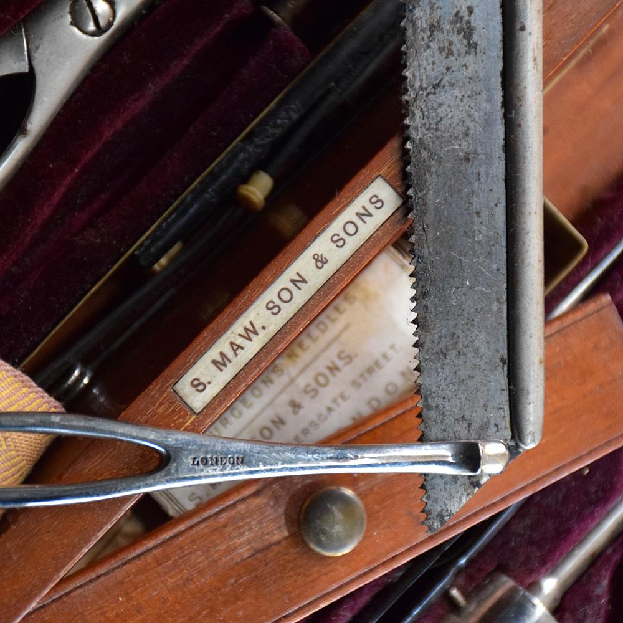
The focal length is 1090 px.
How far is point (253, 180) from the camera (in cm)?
17.6
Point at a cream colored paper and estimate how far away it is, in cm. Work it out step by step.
Location: (326, 370)
Endpoints: (171, 514), (410, 294)
Apparent span = √((410 - 171)² + (514 - 294)²) = 325 px
Physical span ≈ 5.2 cm
Depth = focal length × physical span / apparent span = 1090 × 5.2 / 325 = 17.4 cm
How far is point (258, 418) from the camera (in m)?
0.17
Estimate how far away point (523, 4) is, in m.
0.15
